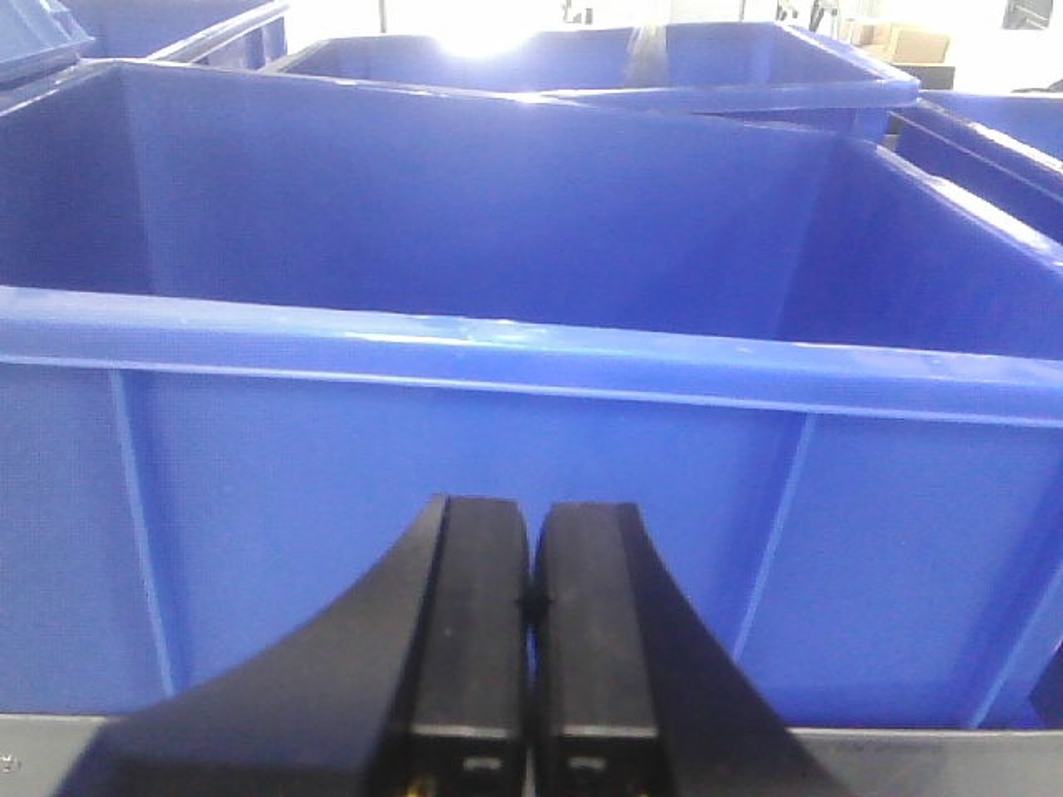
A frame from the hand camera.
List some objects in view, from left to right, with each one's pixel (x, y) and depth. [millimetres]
- blue plastic bin: [249, 322], 227 mm
- blue plastic bin: [764, 72], 802 mm
- blue plastic bin: [1025, 183], 465 mm
- blue plastic bin: [1035, 120], 675 mm

